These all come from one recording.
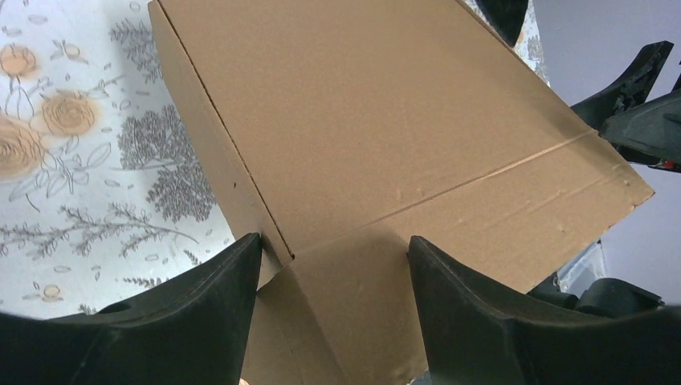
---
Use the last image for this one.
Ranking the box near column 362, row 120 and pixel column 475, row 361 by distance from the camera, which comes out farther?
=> the box near column 362, row 120
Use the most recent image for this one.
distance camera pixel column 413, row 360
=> 13.0 cm
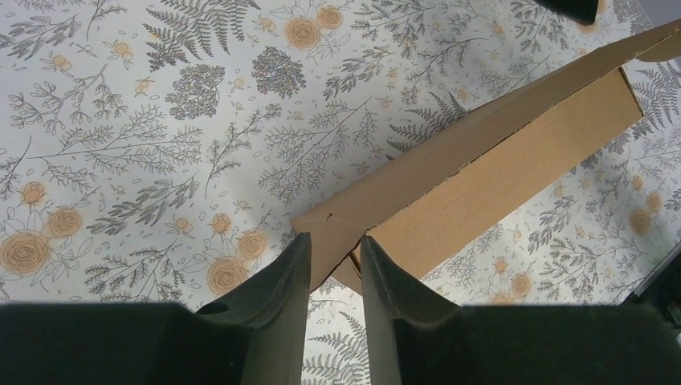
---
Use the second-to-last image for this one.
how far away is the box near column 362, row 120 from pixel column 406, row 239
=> 6.9 cm
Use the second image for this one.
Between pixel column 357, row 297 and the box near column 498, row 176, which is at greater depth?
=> pixel column 357, row 297
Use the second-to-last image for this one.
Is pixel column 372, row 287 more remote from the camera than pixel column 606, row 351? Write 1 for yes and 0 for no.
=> 1
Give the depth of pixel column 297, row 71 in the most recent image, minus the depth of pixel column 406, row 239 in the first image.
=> 24.5 cm
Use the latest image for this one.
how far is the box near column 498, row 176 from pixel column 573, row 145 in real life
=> 7.3 cm
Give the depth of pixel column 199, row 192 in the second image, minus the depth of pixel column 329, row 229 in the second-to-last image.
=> 21.4 cm
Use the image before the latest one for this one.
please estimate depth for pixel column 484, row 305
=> 7.5 cm
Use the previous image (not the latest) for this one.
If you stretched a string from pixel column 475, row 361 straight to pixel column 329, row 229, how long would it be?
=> 8.0 cm
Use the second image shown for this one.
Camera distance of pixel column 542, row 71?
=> 48.0 cm
